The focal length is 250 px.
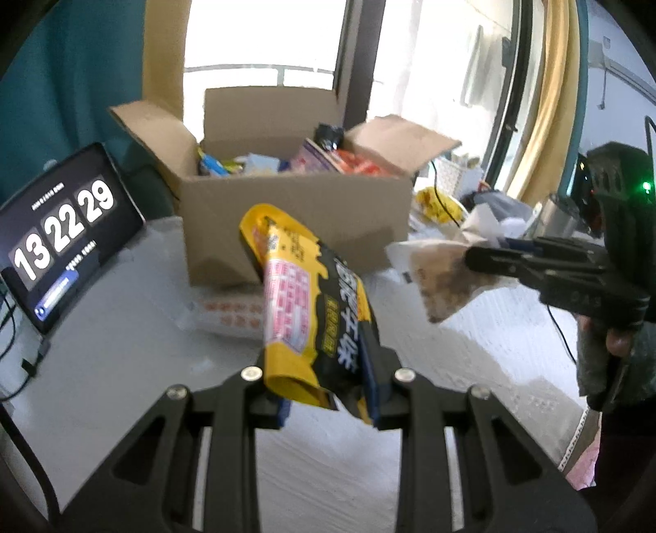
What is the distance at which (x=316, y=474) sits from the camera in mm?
147

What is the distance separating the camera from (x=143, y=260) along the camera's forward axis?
296 mm

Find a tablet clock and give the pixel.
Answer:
(57, 237)

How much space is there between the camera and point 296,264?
0.104 m

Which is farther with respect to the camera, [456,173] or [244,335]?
[456,173]

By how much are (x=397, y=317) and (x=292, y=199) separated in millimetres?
184

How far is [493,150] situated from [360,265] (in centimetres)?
105.2

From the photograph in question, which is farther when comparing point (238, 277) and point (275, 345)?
point (238, 277)

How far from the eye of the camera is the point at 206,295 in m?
0.252

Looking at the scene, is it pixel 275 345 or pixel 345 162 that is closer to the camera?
pixel 275 345

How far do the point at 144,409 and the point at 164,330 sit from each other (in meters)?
0.093

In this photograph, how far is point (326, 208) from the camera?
0.260m

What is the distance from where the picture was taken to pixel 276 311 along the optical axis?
0.084 metres

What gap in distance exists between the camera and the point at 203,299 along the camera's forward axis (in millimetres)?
243

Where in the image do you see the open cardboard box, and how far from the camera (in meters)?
[335,208], 0.264 meters

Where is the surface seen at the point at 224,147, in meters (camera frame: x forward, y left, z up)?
(0.394, 0.181, 0.213)

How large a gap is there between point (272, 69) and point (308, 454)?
199.9 centimetres

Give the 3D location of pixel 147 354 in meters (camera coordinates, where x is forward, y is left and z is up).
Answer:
(0.200, 0.183, -0.091)

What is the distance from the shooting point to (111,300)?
233 millimetres
